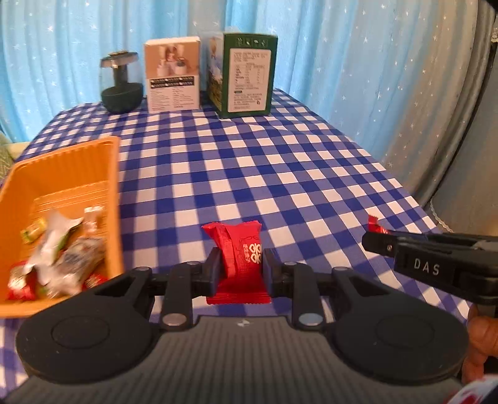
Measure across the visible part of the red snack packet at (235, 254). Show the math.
True size ≈ 5.3 cm
Edge pixels: (234, 225), (238, 303)
Size in the image = √((238 − 234)² + (303 − 225)²) = 78 px
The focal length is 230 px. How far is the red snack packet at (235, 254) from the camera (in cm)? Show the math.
Distance from the camera = focal length × true size ÷ size in the image = 230 × 5.3 ÷ 78 = 15.6 cm
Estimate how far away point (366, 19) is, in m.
0.574
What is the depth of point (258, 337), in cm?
5.3
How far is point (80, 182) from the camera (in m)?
0.316
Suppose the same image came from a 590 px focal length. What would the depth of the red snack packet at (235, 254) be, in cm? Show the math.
Distance from the camera = focal length × true size ÷ size in the image = 590 × 5.3 ÷ 78 = 40.1 cm
